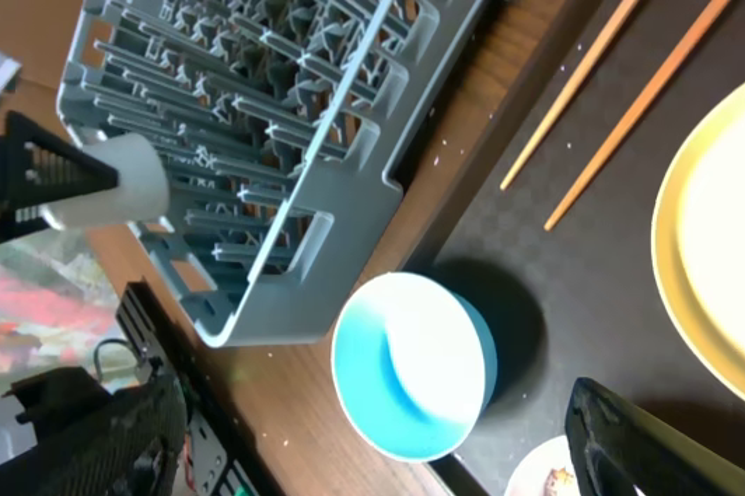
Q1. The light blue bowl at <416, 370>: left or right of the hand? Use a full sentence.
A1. To bring the tool in line with the light blue bowl at <416, 370>, nudge it right.

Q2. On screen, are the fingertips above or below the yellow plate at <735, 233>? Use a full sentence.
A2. In the photo, the fingertips are below the yellow plate at <735, 233>.

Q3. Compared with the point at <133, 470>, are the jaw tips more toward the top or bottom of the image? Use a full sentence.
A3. The jaw tips are closer to the top edge than the point at <133, 470>.

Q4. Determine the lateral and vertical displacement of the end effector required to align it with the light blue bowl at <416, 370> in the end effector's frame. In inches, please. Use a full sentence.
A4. The in-plane displacement from the gripper axis to the light blue bowl at <416, 370> amounts to 1.3 inches to the right and 6.0 inches down.

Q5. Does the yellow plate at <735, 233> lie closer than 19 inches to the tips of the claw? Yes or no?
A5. yes

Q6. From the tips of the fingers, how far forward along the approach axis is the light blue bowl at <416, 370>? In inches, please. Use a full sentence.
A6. To be level with the light blue bowl at <416, 370>, the gripper must still advance 7.9 inches.

